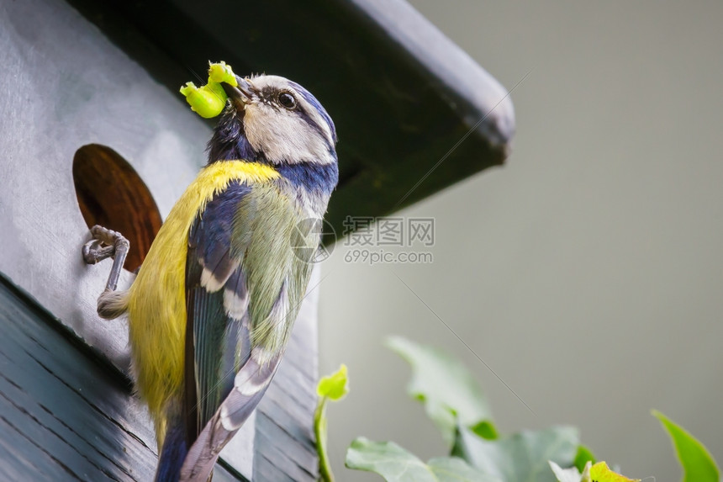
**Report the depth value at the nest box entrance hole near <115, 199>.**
26.0 cm.

